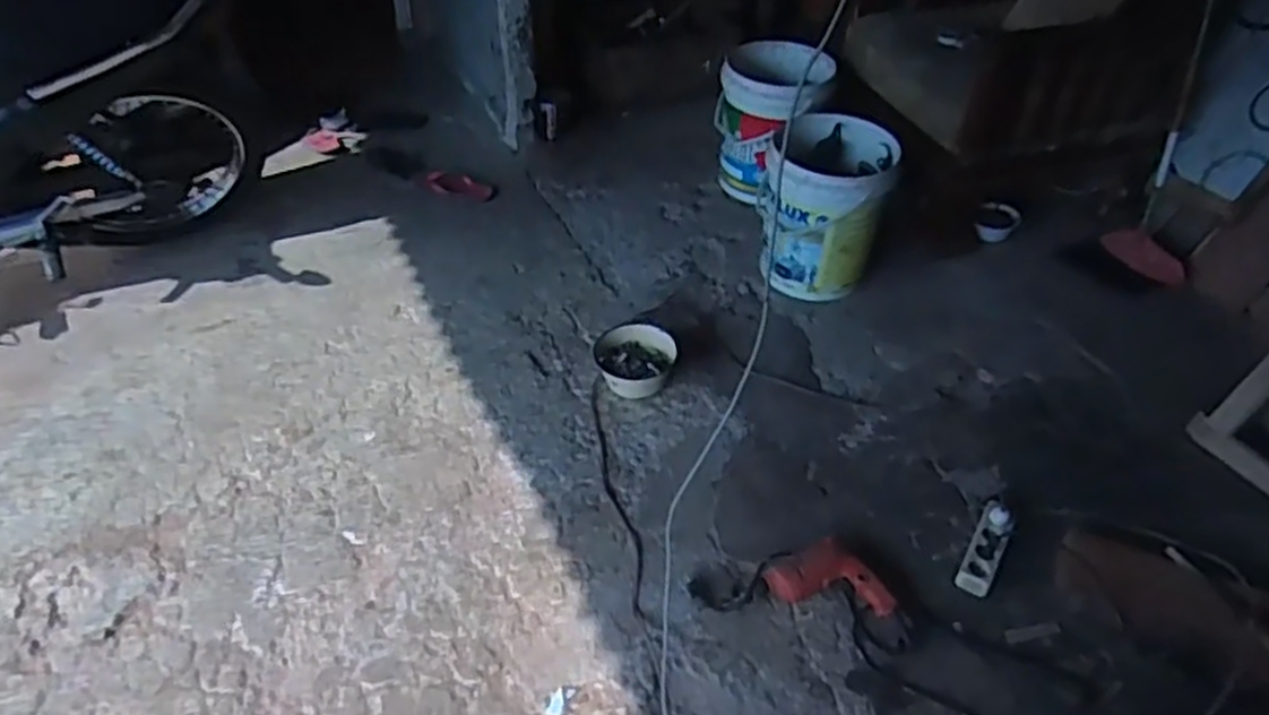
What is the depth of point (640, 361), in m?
1.882
